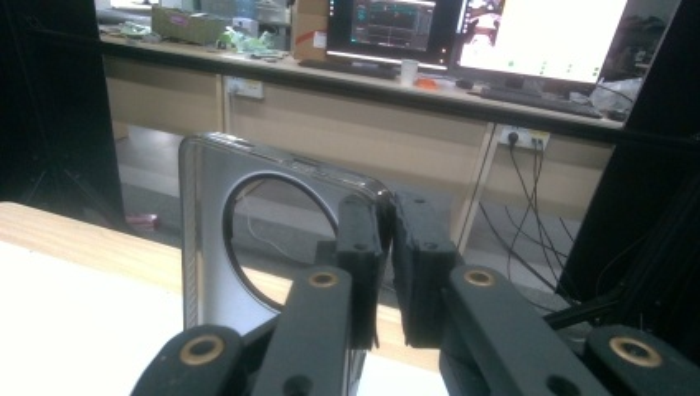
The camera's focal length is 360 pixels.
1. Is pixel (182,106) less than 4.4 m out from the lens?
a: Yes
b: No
a
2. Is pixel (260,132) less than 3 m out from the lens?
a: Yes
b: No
a
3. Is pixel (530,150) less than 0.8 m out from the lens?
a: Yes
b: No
b
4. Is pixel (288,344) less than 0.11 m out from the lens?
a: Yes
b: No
a
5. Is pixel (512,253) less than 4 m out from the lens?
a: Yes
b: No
a
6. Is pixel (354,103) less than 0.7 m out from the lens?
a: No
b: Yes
a
